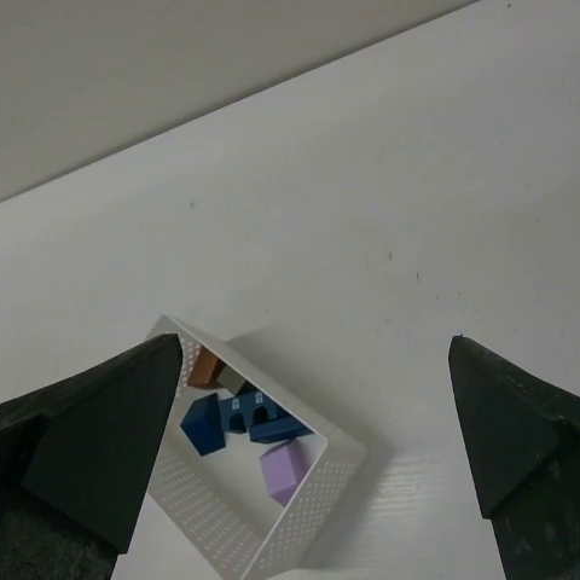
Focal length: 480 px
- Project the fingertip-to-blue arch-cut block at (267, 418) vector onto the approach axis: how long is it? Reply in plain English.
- Roughly 0.108 m.
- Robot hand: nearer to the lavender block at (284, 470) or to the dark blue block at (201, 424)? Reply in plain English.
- The lavender block is the nearer one.
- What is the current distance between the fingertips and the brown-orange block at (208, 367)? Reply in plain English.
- 0.341 m away.
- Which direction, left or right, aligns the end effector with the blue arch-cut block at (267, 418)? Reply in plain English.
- Left, as far as I can tell.
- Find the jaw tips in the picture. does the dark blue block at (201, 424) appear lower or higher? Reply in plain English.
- In the picture, the dark blue block at (201, 424) appears lower than the jaw tips.
